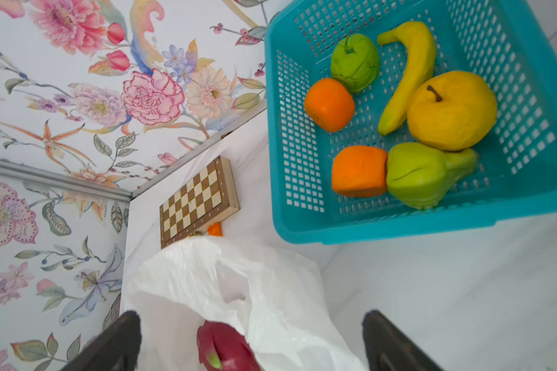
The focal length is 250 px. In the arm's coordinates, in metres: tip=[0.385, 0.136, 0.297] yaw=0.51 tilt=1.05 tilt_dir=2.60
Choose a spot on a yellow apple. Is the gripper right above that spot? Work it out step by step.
Yellow apple: at (451, 110)
Spot straight below the gripper: (405, 301)
Offset right in the picture ≈ 0.091 m
Offset up in the picture ≈ 0.166 m
Picture right, in the arm's axes = (cos(yaw), sin(yaw)) = (cos(0.51), sin(0.51)) = (0.873, 0.488)
Picture up, in the arm's axes = (-sin(yaw), cos(yaw)) = (-0.488, 0.873)
Move = offset right × picture right + offset up × picture up = 0.091 × (0.873, 0.488) + 0.166 × (-0.488, 0.873) = (-0.002, 0.189) m
New position = tip + move = (0.385, 0.136) + (-0.002, 0.189) = (0.383, 0.325) m
Distance to move = √((-0.002)² + 0.189²) = 0.189 m
Lined up (within 0.02 m)? 0.189 ≥ 0.02, so no
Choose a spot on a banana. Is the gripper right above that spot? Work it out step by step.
Banana: at (407, 75)
Spot straight below the gripper: (405, 301)
Offset right in the picture ≈ 0.063 m
Offset up in the picture ≈ 0.249 m
Picture right, in the arm's axes = (cos(yaw), sin(yaw)) = (cos(0.51), sin(0.51)) = (0.873, 0.488)
Picture up, in the arm's axes = (-sin(yaw), cos(yaw)) = (-0.488, 0.873)
Move = offset right × picture right + offset up × picture up = 0.063 × (0.873, 0.488) + 0.249 × (-0.488, 0.873) = (-0.067, 0.248) m
New position = tip + move = (0.385, 0.136) + (-0.067, 0.248) = (0.318, 0.384) m
Distance to move = √((-0.067)² + 0.248²) = 0.257 m
Lined up (within 0.02 m)? 0.257 ≥ 0.02, so no
